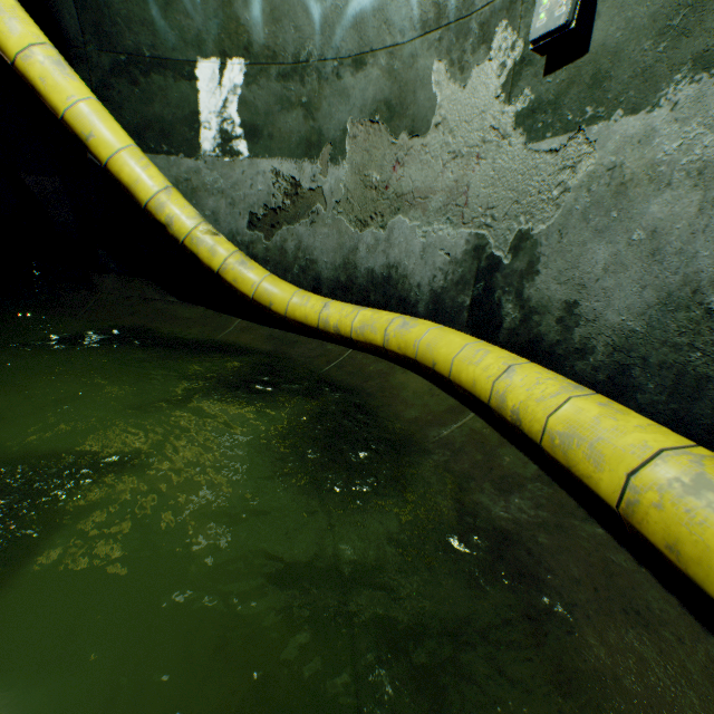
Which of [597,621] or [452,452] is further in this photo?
[452,452]

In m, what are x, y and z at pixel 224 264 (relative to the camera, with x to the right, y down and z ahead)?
(-1.49, -1.04, 4.02)

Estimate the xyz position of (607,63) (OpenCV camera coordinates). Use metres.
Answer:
(1.39, -1.63, 1.99)

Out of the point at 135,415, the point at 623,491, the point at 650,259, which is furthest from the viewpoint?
the point at 135,415

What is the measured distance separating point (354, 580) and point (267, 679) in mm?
424

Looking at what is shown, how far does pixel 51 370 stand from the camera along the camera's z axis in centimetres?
335

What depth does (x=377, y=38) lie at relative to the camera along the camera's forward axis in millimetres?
3318

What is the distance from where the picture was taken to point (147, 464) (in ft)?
7.22

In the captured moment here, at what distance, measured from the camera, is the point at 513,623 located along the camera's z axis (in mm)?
1301

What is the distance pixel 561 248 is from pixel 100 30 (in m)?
5.35

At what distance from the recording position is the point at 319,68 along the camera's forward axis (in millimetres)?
3715

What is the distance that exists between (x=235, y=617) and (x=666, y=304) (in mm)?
2333

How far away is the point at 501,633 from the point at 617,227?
2.04 m

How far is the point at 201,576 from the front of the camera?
1528mm

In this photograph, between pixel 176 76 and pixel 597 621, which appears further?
pixel 176 76

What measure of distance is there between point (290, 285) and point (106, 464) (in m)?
2.64

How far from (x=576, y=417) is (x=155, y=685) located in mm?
1907

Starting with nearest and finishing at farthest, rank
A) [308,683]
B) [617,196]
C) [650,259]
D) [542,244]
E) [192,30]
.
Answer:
1. [308,683]
2. [650,259]
3. [617,196]
4. [542,244]
5. [192,30]

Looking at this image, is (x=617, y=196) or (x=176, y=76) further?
(x=176, y=76)

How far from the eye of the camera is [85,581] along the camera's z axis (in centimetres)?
144

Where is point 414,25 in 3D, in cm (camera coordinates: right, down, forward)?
(50, -286, 308)

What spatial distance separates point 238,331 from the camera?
4.35 meters

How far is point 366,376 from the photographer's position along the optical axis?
11.1 feet
